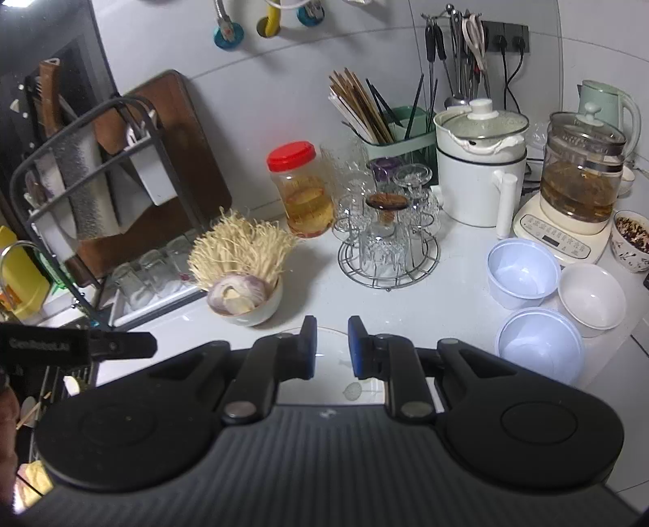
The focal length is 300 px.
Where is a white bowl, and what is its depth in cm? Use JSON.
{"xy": [523, 271], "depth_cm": 40.2}
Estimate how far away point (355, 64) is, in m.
0.526
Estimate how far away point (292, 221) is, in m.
0.585
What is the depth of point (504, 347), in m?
0.315
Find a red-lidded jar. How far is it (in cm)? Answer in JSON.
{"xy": [294, 167], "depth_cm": 51.7}
